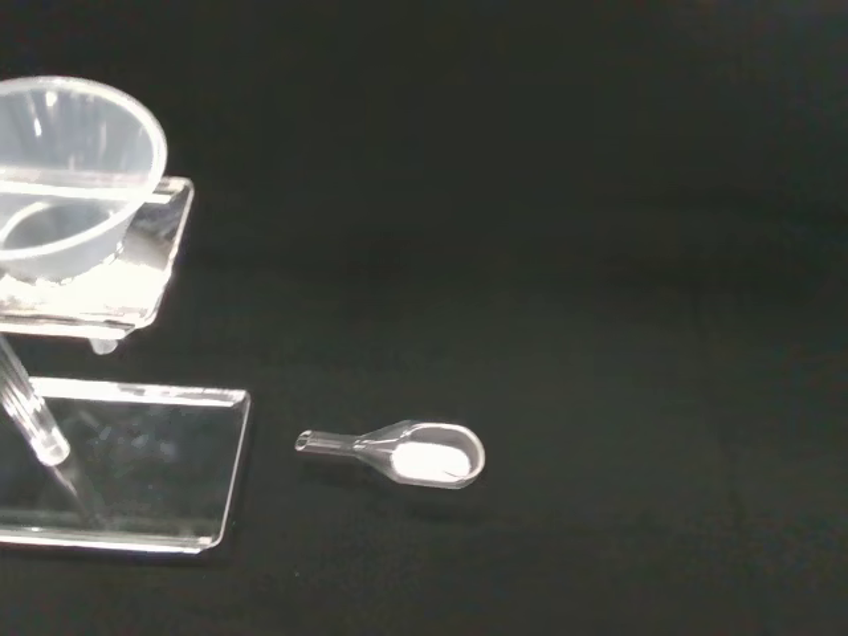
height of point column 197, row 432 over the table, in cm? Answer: 0.0cm
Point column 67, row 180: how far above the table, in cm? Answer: 18.5cm
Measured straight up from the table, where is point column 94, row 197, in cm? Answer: 18.5cm
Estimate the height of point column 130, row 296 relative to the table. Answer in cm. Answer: 18.3cm
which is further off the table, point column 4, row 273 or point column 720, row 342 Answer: Point column 4, row 273
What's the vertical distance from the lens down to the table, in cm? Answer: 41.9cm
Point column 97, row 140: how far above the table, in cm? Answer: 20.3cm
